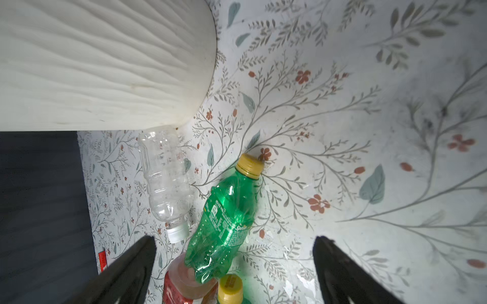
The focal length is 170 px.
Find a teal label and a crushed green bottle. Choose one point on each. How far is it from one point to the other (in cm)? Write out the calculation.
Teal label: at (232, 233), depth ≈ 18.7 cm
Crushed green bottle: at (217, 240), depth ≈ 19.7 cm
Gap in the image plane ≈ 2.1 cm
Depth gap = 19.7 - 18.7 = 1.0 cm
Straight-line distance = √(gap in the image plane² + depth gap²) = √(2.1² + 1.0²) = 2.3 cm
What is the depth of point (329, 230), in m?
0.171
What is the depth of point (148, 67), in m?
0.176
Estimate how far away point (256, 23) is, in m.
0.211
